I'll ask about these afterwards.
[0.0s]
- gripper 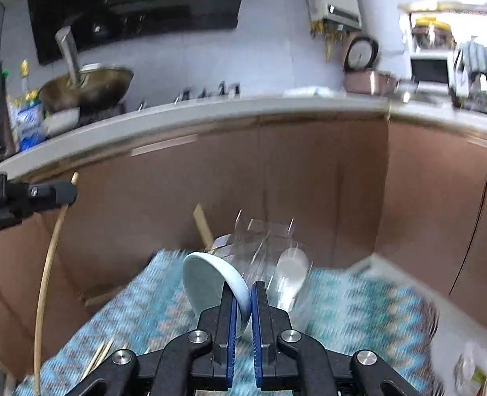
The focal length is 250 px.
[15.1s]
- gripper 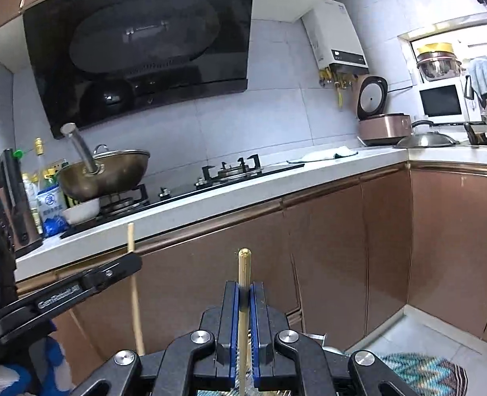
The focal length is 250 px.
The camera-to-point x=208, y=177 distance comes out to 83.4 centimetres.
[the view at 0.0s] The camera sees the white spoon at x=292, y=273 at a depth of 29.5 centimetres.
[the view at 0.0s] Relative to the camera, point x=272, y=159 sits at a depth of 64.5 centimetres.
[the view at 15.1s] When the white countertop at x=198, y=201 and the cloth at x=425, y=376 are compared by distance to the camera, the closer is the cloth.
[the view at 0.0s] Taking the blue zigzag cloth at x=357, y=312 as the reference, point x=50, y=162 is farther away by 5.6 centimetres.
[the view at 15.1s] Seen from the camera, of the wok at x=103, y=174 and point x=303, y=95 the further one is point x=303, y=95.
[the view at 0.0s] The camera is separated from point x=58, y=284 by 46.3 centimetres.
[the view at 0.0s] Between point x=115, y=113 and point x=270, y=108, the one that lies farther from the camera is point x=115, y=113.
